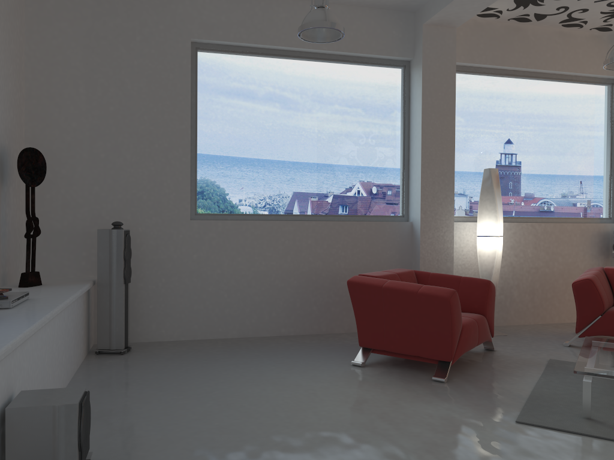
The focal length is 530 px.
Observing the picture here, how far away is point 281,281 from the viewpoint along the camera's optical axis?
5.53 meters

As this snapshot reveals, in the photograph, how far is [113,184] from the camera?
511 centimetres

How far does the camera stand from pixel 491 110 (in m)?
6.24

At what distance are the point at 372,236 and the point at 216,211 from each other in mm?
1695

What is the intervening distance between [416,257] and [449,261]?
0.36 m

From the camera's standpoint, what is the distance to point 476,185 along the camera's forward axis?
20.4 feet

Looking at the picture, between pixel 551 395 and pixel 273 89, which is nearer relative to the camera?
pixel 551 395

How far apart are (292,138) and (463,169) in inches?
80.7

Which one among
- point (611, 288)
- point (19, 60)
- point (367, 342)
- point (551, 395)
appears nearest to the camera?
point (551, 395)

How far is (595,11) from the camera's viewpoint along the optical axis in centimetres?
576

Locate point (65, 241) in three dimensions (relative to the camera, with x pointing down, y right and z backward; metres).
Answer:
(0.11, -2.28, -5.02)

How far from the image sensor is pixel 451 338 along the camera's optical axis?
404 cm

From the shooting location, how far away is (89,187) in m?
5.06

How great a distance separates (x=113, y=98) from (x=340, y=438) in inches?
151

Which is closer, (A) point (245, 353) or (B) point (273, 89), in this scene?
(A) point (245, 353)

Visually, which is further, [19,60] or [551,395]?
[19,60]

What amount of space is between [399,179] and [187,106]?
2413mm

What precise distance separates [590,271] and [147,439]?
472 cm

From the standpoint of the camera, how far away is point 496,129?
6260 mm

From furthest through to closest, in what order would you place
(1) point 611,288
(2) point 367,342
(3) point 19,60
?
(1) point 611,288
(3) point 19,60
(2) point 367,342

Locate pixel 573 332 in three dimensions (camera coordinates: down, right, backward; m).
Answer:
(1.13, 2.92, -5.82)

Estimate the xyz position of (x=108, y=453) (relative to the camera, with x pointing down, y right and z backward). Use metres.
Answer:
(1.15, -1.02, -2.73)

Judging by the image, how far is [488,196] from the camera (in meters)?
5.66
